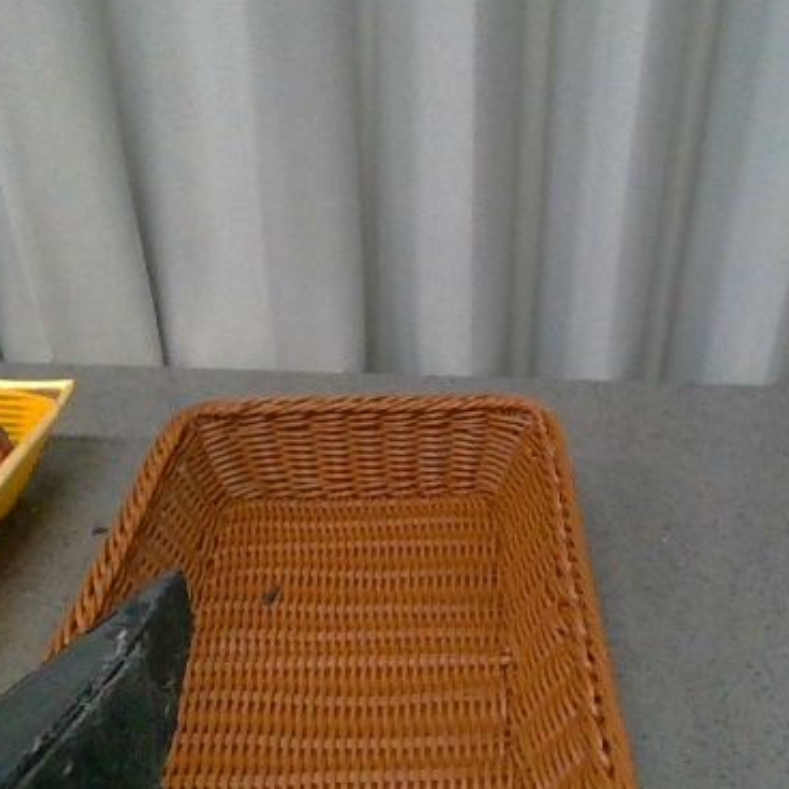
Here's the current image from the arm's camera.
how far to strafe and how far to raise or lower to aim at the brown basket @ x=399, y=721
In cm, please. Roughly is fine. 4 cm to the left / 26 cm down
Robot self-check: advance 8 cm in gripper direction; still short of the brown basket @ x=399, y=721? yes
